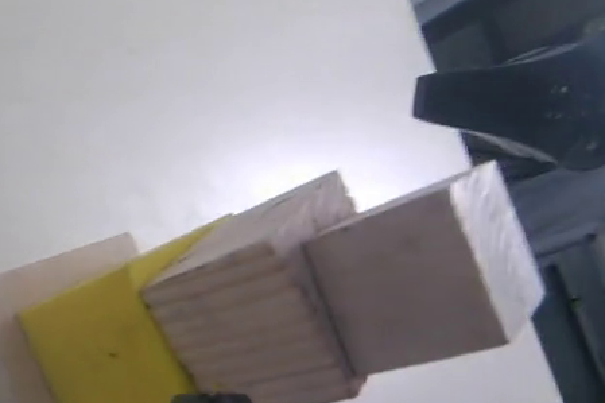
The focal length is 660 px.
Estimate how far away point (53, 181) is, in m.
0.368
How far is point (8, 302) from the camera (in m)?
0.233
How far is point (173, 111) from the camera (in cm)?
46.5
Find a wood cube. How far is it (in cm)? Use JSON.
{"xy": [430, 275], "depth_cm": 15.8}
